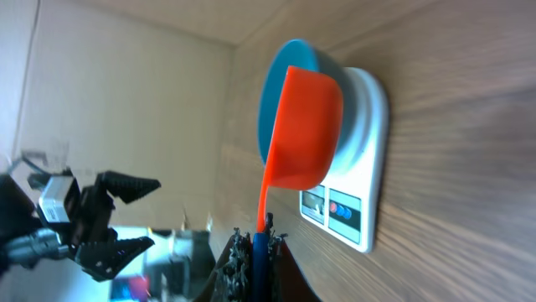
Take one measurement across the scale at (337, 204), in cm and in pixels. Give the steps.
Physical size ≈ 21.3 cm
Edges: (334, 235), (355, 68)
Apparent size = √((355 - 334)² + (235 - 68)²) = 168 px
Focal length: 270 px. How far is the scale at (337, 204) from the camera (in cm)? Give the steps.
Distance from the camera = focal length · physical size / apparent size = 270 · 21.3 / 168 = 34.2 cm
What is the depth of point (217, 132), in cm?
111.7
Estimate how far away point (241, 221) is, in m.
0.755
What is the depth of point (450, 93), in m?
0.247
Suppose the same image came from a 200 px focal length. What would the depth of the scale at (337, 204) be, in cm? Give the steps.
Distance from the camera = focal length · physical size / apparent size = 200 · 21.3 / 168 = 25.4 cm
